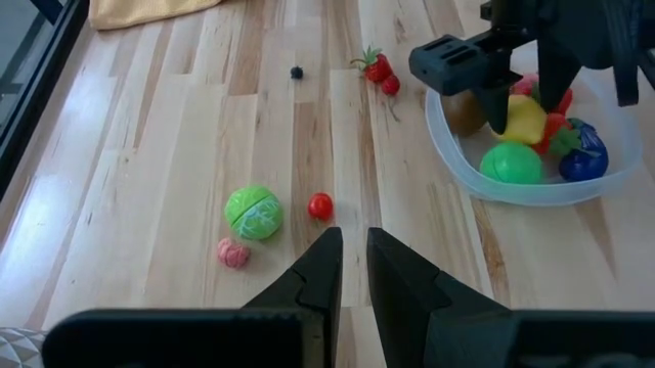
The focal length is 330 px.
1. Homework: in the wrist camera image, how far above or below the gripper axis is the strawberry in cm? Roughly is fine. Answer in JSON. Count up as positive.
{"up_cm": 5}
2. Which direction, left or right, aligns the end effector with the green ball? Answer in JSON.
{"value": "left"}
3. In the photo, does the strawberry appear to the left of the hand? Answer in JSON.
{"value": false}
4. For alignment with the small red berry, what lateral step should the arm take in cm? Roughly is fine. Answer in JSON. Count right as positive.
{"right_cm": -2}
